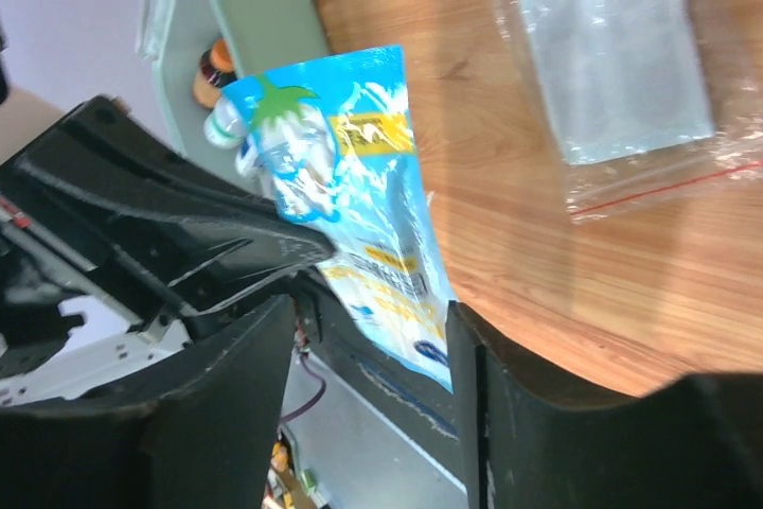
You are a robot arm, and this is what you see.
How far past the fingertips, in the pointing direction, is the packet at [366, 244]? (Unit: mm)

34 millimetres

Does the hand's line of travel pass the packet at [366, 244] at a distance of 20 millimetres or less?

Yes

